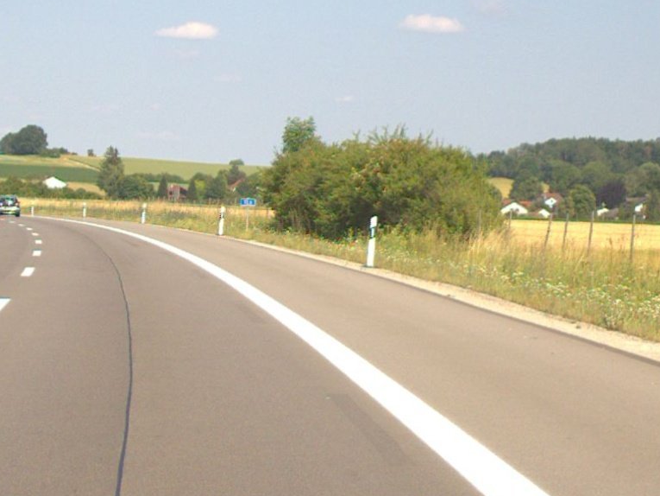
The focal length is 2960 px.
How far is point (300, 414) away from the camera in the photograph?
19918mm

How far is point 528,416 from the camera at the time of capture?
1978 cm

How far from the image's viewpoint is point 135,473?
1568cm

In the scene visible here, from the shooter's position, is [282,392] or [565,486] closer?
[565,486]

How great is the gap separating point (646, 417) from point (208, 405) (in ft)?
9.86

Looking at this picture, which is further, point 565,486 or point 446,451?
point 446,451

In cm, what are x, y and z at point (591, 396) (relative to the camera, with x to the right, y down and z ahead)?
(191, 108, 2176)

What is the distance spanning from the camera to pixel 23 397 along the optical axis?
21184 millimetres

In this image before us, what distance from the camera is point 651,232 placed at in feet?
165

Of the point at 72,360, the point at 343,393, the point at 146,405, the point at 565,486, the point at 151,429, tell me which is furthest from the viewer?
the point at 72,360

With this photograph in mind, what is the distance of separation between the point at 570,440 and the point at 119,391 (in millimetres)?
5010

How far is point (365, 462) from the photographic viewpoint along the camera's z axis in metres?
16.4

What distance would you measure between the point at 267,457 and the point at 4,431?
2.37m

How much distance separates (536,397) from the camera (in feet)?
70.9

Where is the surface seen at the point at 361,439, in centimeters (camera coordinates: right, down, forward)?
(19, 114, 1786)

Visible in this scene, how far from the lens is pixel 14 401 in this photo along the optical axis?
2079 cm

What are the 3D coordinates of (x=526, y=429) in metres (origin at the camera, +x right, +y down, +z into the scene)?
(1.24, 1.14, 18.75)

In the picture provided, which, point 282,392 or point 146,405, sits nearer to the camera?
point 146,405

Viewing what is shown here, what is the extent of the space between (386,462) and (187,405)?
13.7 feet

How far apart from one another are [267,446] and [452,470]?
1650 mm

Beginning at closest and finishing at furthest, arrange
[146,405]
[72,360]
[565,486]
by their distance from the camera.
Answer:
[565,486]
[146,405]
[72,360]

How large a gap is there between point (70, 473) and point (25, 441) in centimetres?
202

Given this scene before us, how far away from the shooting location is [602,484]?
15.4 meters
